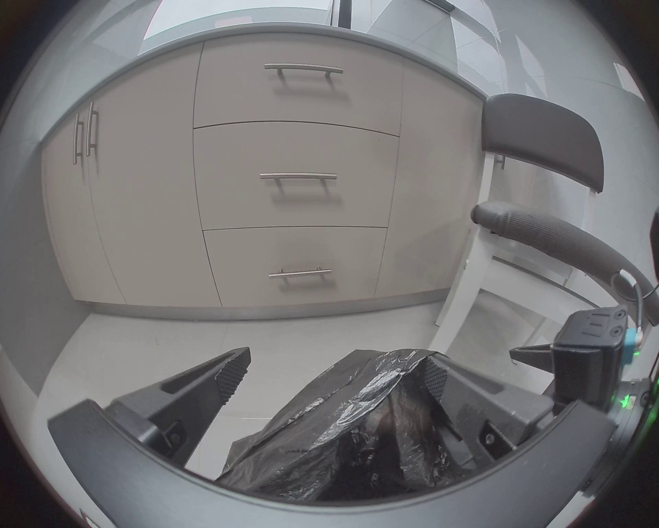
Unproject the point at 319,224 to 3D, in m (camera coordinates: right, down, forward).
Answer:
(-0.022, -0.092, 0.405)

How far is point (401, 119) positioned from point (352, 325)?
609mm

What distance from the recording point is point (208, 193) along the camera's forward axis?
0.320 meters

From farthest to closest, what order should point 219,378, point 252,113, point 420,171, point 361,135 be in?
point 420,171 > point 361,135 > point 252,113 > point 219,378

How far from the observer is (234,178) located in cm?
31.9

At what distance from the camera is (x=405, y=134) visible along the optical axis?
33.8 cm

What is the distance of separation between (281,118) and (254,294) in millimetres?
420

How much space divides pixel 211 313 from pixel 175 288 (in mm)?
161

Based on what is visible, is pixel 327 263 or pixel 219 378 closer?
pixel 219 378

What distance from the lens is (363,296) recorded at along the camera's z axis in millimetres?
534

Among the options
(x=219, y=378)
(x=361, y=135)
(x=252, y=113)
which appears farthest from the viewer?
(x=361, y=135)

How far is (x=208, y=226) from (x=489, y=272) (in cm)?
50.8

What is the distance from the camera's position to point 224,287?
42.8cm

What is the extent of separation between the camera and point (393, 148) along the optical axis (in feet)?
1.149

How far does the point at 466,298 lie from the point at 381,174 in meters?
0.319

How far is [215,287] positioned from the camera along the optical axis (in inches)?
16.61

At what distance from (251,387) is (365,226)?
49.2cm

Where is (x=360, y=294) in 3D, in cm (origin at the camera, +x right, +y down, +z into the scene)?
(9.6, 9.3, 52.9)

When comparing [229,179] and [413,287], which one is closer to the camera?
[229,179]

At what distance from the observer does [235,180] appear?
322 mm

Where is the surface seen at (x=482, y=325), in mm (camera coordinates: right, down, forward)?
(639, 253, 567)

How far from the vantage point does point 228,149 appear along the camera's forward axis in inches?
11.37

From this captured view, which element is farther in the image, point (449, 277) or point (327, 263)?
point (449, 277)
